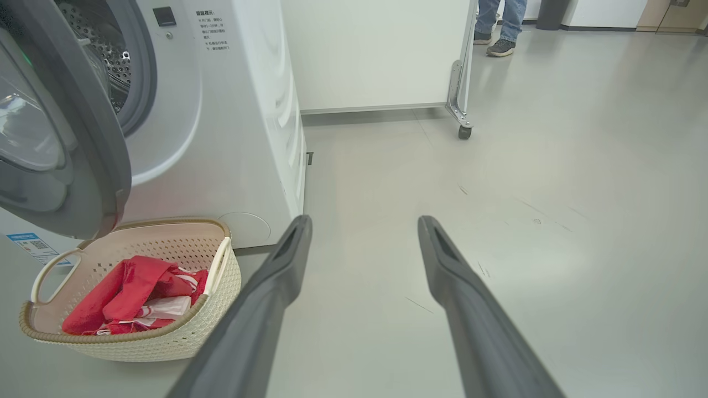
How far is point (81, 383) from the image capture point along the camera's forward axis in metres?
0.435

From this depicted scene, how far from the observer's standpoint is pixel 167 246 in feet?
1.770

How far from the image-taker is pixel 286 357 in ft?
1.511

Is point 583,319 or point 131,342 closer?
point 131,342

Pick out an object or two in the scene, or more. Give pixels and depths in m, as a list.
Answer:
- clothes (128,288): 0.388 m
- basket (166,343): 0.390 m
- washing machine (243,111): 0.400 m

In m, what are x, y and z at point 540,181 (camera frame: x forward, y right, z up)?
(0.772, 0.544, 0.110)

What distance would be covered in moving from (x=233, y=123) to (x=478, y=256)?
546 millimetres

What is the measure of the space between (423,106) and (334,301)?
836 mm

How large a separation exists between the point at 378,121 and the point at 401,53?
269 mm

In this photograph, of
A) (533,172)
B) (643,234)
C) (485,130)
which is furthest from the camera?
(485,130)

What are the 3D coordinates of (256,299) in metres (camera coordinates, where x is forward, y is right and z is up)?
(0.073, -0.026, -0.022)

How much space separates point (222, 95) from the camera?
1.251 ft

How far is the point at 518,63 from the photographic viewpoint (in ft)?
5.485

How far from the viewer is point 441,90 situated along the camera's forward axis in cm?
99.6

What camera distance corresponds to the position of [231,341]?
0.203 feet

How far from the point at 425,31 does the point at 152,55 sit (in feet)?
2.660

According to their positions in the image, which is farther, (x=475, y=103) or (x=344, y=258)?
(x=475, y=103)

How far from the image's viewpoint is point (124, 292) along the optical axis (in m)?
0.387
